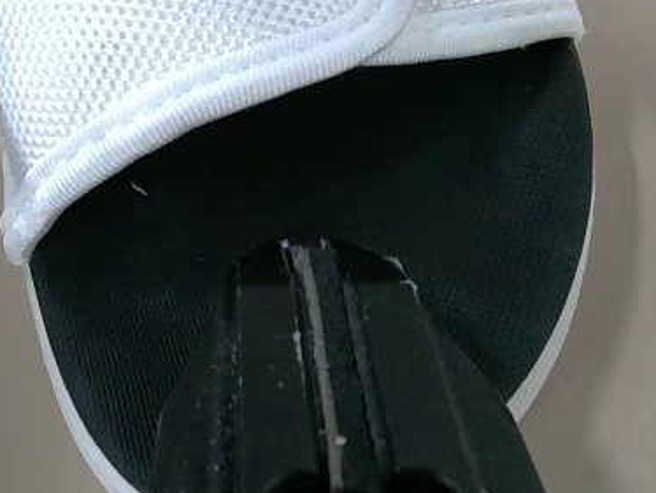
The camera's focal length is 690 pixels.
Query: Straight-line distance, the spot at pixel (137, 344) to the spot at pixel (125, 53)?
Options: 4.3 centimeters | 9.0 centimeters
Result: 4.3 centimeters
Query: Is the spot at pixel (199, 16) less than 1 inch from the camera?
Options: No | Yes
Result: No
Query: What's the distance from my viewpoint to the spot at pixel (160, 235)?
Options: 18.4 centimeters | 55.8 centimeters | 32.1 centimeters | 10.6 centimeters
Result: 10.6 centimeters
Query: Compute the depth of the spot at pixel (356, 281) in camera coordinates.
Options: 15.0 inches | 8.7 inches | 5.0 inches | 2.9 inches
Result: 2.9 inches
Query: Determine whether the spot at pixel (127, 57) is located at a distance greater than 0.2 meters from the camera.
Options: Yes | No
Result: No
